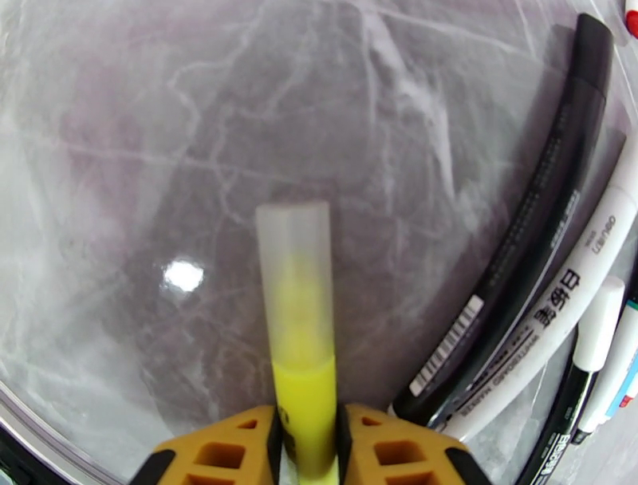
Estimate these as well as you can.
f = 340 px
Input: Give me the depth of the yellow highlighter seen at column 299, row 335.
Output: Its depth is about 7.3 cm.
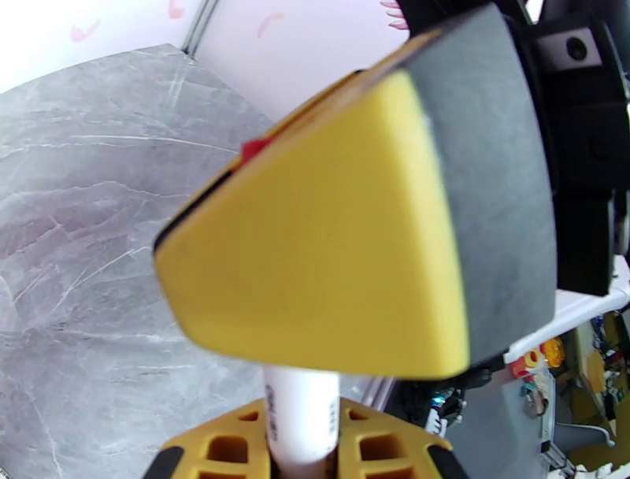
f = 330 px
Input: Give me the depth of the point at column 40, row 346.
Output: Its depth is about 21.1 cm.
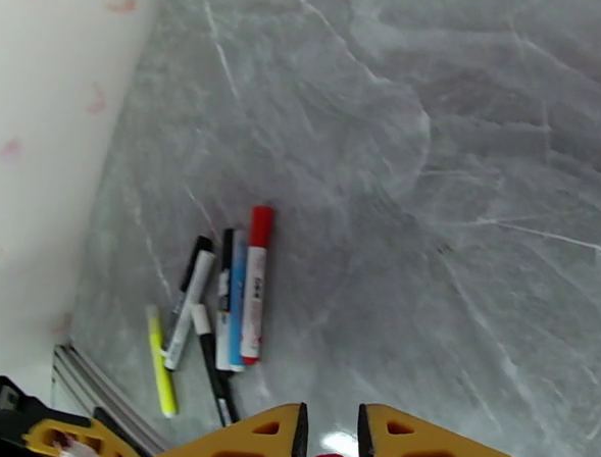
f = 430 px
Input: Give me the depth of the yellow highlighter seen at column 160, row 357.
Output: Its depth is about 45.5 cm.
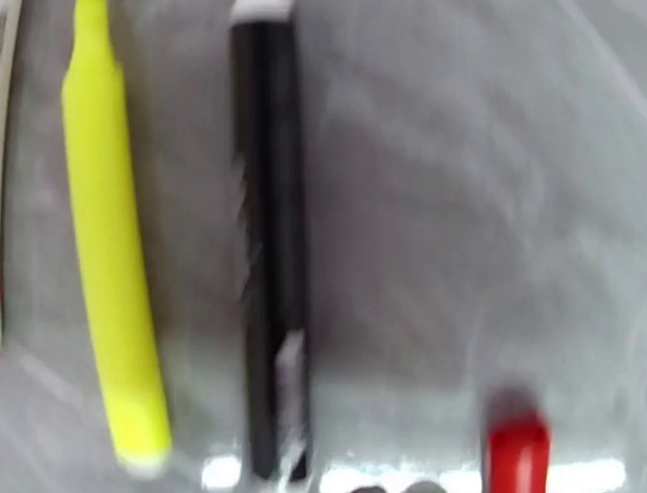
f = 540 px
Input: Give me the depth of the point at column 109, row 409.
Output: Its depth is about 11.8 cm.
